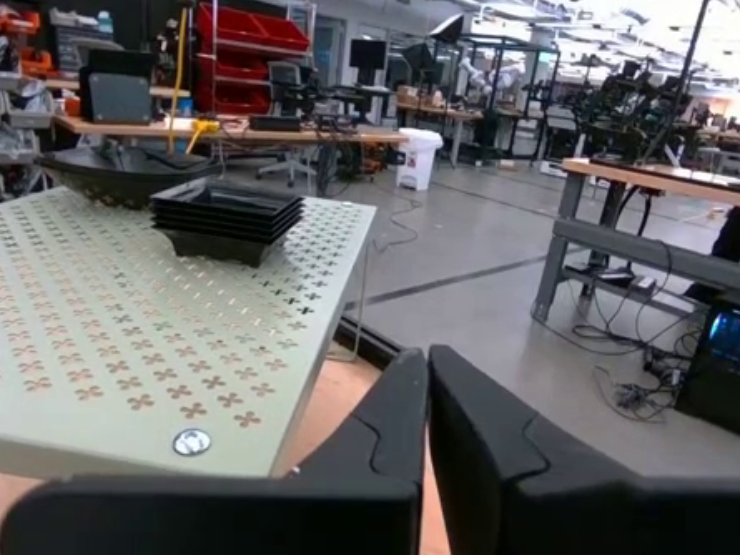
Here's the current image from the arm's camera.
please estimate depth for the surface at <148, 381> Roughly 0.161 m
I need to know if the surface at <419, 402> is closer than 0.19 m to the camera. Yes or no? Yes
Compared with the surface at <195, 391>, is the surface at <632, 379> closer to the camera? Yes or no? No
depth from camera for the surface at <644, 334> Roughly 2.780 m
